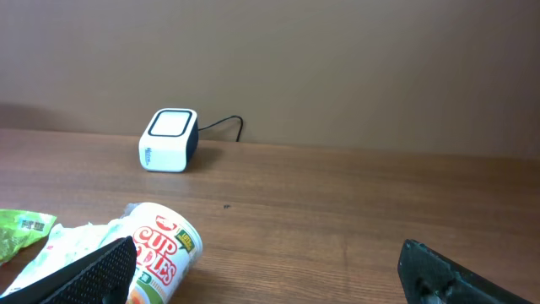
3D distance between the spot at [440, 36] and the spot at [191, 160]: 53.4cm.
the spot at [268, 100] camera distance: 59.7cm.
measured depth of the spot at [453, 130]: 58.1cm.
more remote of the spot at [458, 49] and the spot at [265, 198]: The spot at [458, 49].
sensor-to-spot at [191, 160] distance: 55.6cm.
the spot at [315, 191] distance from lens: 46.6cm.
